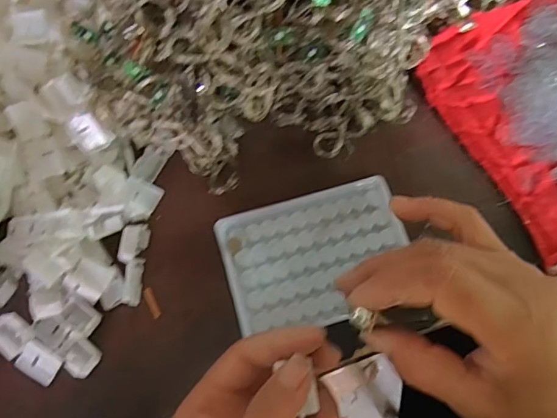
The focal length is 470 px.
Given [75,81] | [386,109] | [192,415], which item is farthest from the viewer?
[386,109]

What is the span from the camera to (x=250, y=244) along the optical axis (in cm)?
34.5

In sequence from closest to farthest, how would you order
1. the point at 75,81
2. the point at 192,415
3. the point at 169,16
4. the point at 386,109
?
1. the point at 192,415
2. the point at 169,16
3. the point at 75,81
4. the point at 386,109

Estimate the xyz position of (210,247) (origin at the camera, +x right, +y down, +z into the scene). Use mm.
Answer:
(-51, 28, 352)

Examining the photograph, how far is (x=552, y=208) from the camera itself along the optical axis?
0.350 meters

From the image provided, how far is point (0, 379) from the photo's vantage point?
0.313m

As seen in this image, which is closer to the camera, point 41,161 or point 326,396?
point 326,396

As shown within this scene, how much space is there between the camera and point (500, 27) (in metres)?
0.407

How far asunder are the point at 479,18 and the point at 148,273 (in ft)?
1.131

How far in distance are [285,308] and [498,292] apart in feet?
0.551

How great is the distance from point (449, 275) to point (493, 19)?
0.313 meters

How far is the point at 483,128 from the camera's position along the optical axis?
14.74 inches

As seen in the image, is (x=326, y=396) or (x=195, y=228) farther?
(x=195, y=228)

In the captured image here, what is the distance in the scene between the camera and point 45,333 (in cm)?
32.8

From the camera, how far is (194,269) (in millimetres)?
348

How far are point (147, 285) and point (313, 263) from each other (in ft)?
0.400

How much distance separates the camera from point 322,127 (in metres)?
0.352

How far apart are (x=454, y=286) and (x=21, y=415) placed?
0.946 feet

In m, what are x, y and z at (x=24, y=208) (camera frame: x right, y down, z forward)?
(-0.182, -0.001, 0.337)

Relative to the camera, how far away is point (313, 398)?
0.237 meters

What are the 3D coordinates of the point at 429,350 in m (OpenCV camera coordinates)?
(0.067, 0.063, 0.210)

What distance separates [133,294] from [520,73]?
0.351 meters

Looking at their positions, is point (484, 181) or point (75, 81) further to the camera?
point (484, 181)
